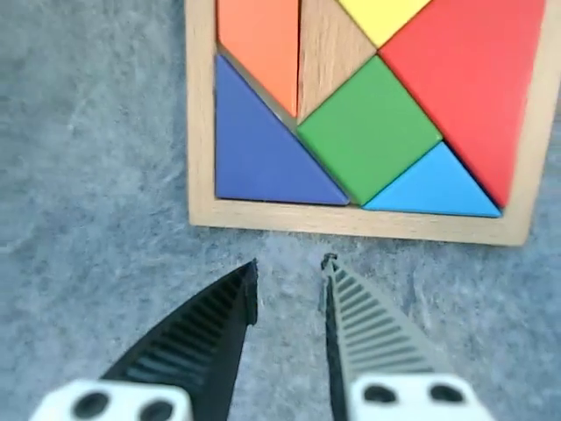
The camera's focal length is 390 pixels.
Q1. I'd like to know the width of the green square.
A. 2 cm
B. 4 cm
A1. B

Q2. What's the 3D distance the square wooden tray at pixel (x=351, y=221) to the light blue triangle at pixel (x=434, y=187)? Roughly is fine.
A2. 3 cm.

